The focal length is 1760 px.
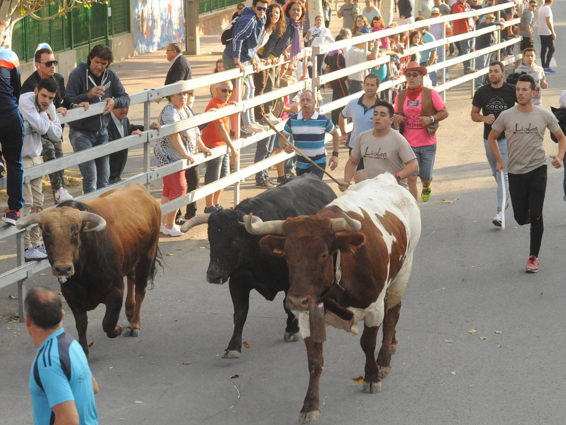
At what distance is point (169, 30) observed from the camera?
62.1m

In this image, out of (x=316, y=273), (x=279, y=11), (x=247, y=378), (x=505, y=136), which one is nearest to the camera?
(x=316, y=273)

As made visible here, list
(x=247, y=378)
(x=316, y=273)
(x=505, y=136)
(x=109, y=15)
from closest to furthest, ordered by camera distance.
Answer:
(x=316, y=273) < (x=247, y=378) < (x=505, y=136) < (x=109, y=15)

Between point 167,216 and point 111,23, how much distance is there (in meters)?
32.1

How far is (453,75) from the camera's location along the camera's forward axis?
50.5 metres

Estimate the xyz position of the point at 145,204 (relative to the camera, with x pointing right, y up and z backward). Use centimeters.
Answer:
(-133, 8, -1698)

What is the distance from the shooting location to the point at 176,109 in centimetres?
2151

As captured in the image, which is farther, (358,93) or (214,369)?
(358,93)

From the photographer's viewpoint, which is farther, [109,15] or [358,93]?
[109,15]

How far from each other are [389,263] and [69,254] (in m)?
2.50

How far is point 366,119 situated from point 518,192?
4196mm

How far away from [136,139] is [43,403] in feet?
36.2

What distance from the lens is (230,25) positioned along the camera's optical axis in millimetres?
28208

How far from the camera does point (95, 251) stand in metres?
14.7

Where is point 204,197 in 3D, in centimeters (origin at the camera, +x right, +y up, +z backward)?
(-106, 21, -2394)

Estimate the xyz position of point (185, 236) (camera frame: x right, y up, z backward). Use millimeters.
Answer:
(-1273, -318, -23027)

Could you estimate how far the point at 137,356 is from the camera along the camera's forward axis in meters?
15.6

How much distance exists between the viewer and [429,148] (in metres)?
22.7

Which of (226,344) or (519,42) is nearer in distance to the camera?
(226,344)

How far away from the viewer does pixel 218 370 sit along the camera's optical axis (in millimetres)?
14867

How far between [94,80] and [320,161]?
347cm

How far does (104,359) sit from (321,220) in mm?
3805

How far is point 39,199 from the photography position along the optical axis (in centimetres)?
1820
